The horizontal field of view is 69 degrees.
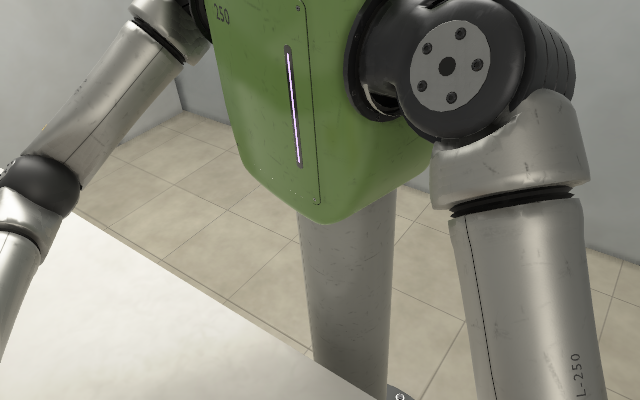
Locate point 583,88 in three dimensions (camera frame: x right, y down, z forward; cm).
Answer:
(90.7, -38.4, 159.3)

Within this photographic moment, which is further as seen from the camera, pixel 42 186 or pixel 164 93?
pixel 164 93

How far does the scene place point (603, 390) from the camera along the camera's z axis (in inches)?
11.44

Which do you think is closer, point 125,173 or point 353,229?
point 353,229

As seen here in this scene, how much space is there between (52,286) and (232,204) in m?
1.446

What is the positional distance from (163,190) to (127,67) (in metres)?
1.915

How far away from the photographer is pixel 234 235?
82.70 inches

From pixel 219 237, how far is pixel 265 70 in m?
1.707

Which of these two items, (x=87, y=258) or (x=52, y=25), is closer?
(x=87, y=258)

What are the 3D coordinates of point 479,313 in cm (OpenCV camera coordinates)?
(10.7, 7.6, 31.1)

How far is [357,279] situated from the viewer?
684 mm

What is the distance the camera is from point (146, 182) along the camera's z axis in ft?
8.142

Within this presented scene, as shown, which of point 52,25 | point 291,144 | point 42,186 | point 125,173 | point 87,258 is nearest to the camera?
point 291,144

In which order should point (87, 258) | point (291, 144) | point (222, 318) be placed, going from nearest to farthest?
point (291, 144) → point (222, 318) → point (87, 258)

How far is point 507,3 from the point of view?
0.300m

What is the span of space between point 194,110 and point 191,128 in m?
0.198

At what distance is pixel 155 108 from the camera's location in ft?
9.630

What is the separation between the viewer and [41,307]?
2.645 ft

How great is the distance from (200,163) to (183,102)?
71.1 cm

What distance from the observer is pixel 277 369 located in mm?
683

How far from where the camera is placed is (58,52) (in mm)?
2354

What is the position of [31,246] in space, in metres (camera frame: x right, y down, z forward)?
(-0.326, 0.052, 0.522)

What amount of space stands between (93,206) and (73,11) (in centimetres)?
99.5
